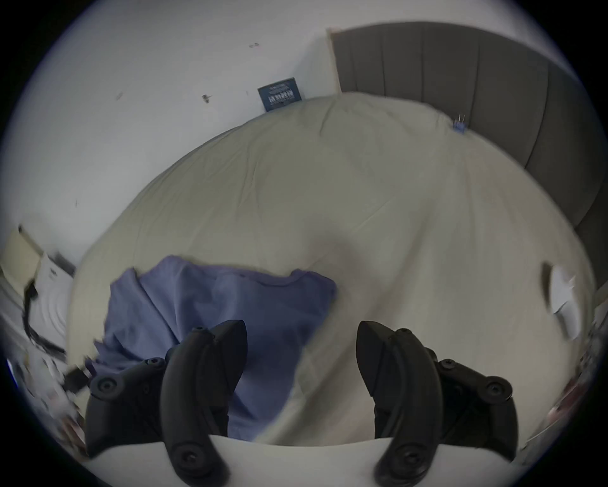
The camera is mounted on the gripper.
**Figure out whether the spot at pixel column 458, row 232 or the spot at pixel column 180, row 114 is nearer the camera.**
the spot at pixel column 458, row 232

**Figure out whether the spot at pixel column 405, row 100 or the spot at pixel column 436, row 294 is nearer the camera.**
the spot at pixel column 436, row 294

**Figure out whether the spot at pixel column 304, row 380 or the spot at pixel column 192, row 253 is nearer the camera.**
the spot at pixel column 304, row 380

**What distance is there between the spot at pixel column 192, row 253 and the spot at pixel column 180, row 114?**
around 74.2 centimetres

**how far between the spot at pixel column 436, row 294 and the spot at pixel column 304, row 380**
around 14.7 centimetres

**Measure how far the spot at pixel column 405, row 100 and the spot at pixel column 458, row 232 are from each other.**
around 46.4 centimetres

**Range to the spot at pixel column 343, row 398?**
around 11.3 centimetres

